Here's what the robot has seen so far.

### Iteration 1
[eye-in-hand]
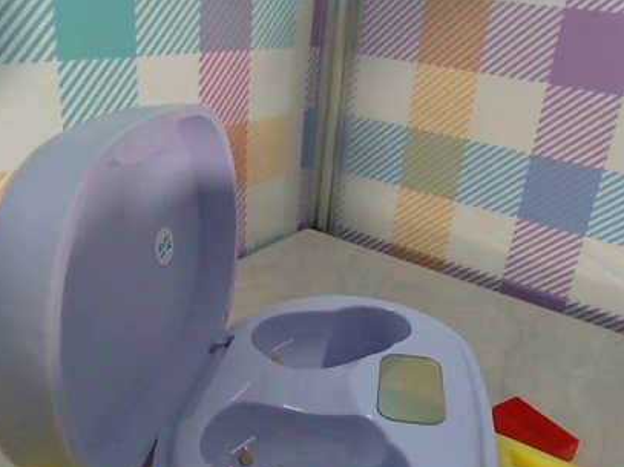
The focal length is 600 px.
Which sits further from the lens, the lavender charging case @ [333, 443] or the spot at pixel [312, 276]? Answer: The spot at pixel [312, 276]
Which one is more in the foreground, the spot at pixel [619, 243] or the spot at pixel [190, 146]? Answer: The spot at pixel [190, 146]
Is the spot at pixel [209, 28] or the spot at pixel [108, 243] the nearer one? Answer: The spot at pixel [108, 243]
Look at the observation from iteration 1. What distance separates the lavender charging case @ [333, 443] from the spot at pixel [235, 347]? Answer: 2.2 cm
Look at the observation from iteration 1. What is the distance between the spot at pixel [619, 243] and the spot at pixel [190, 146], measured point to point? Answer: 75.5 cm

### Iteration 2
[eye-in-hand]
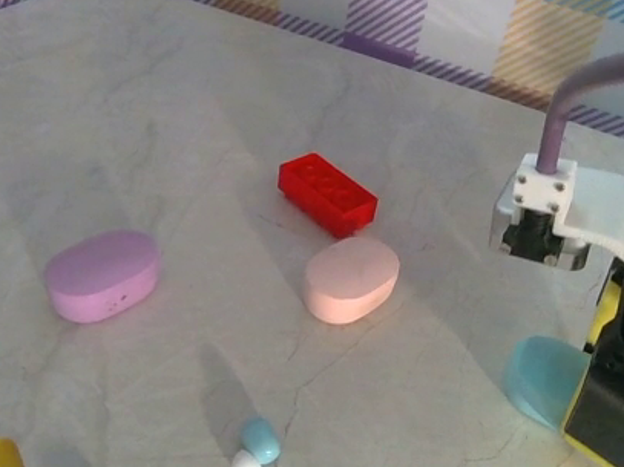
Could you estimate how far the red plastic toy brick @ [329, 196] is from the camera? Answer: 39.1 cm

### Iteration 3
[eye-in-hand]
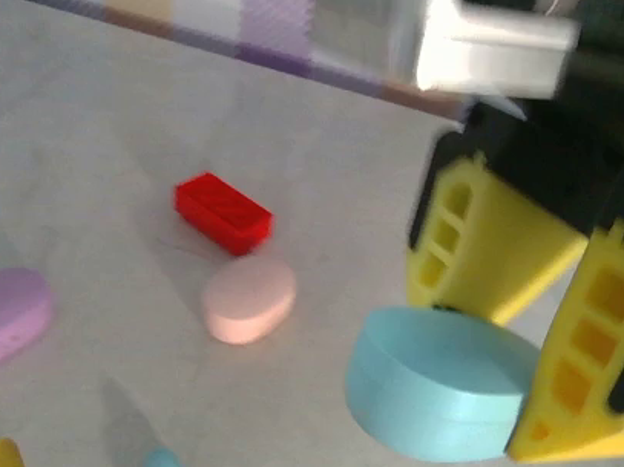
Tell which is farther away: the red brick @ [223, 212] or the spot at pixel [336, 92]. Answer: The spot at pixel [336, 92]
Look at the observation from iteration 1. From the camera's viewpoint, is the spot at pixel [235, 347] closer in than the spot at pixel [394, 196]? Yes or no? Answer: Yes
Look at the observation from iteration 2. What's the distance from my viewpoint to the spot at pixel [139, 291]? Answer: 31.9 cm
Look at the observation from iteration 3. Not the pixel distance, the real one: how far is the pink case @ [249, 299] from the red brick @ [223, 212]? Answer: 8.3 cm
